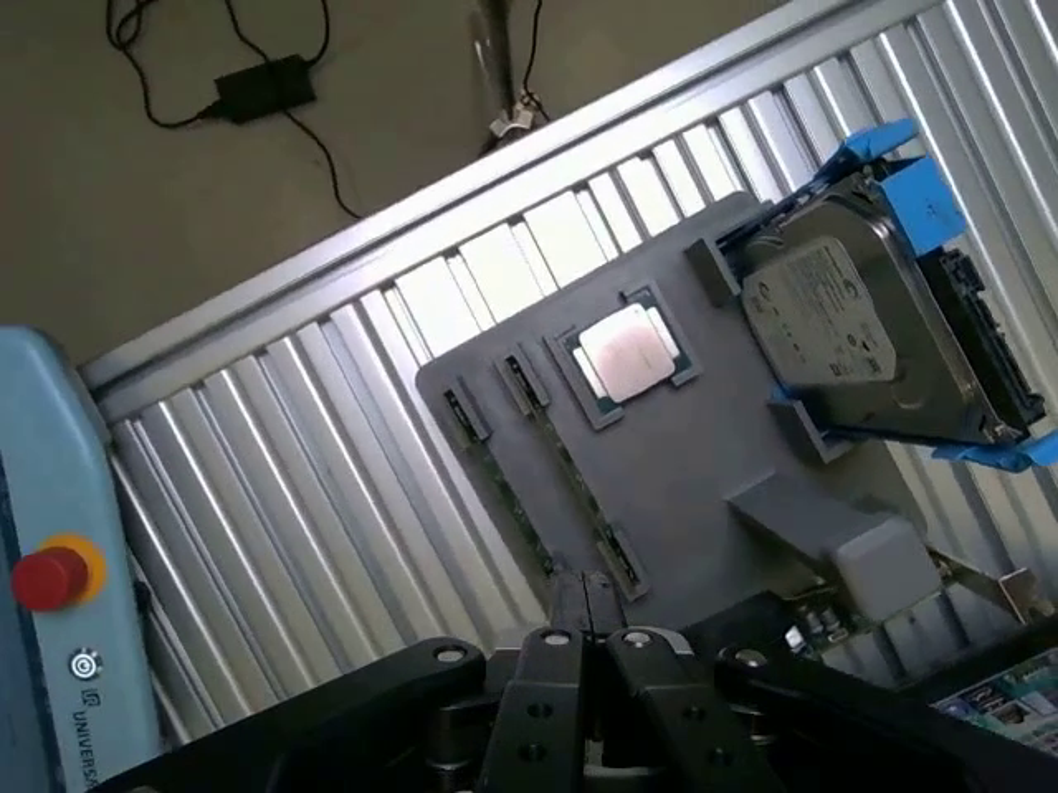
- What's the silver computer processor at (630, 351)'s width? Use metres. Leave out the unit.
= 0.049
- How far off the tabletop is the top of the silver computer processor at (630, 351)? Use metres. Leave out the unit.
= 0.022
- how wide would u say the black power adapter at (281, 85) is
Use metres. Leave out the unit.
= 0.088
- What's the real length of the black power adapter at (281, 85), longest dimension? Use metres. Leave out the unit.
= 0.189
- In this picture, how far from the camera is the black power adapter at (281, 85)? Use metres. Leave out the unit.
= 1.158
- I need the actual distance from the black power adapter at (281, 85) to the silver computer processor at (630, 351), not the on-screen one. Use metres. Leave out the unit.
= 1.103
